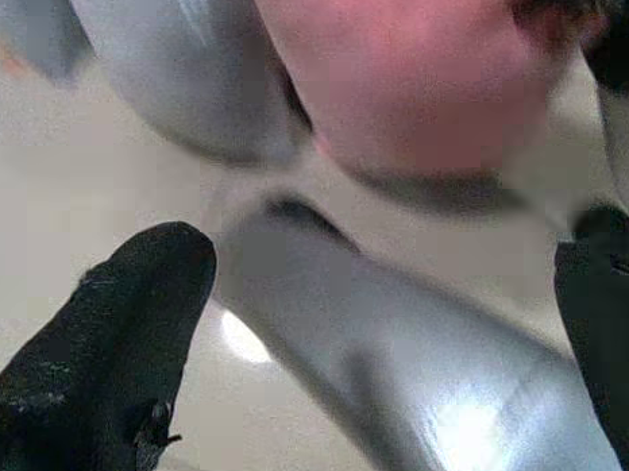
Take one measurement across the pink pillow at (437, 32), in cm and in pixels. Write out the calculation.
True size: about 20.9 cm
Endpoints: (269, 32), (563, 32)
Size in pixels = 563 - 269 = 294 px
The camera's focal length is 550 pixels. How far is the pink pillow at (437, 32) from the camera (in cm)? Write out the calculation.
Depth = focal length * true size / size in pixels = 550 * 20.9 / 294 = 39.1 cm
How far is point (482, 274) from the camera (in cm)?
63.5
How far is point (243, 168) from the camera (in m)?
0.69
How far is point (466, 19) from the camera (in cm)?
37.1
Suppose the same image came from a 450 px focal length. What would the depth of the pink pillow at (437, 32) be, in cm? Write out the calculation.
Depth = focal length * true size / size in pixels = 450 * 20.9 / 294 = 32.0 cm
